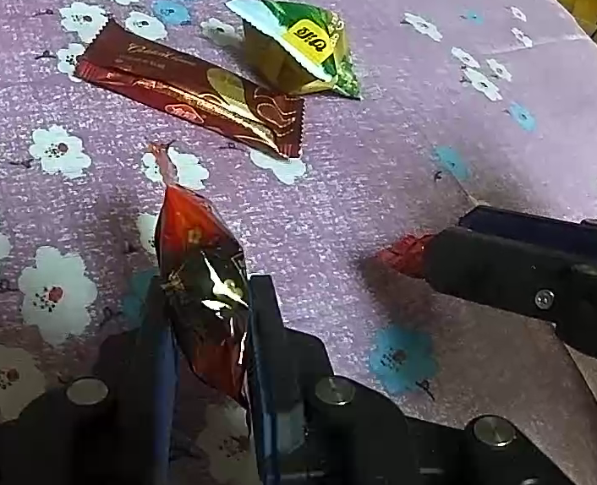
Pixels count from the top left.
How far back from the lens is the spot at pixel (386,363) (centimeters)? Roughly 16.2 centimeters
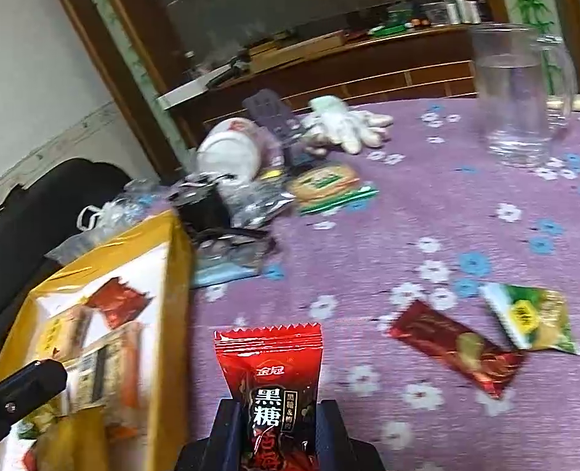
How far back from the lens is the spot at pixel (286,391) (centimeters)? Roughly 11.6 centimeters
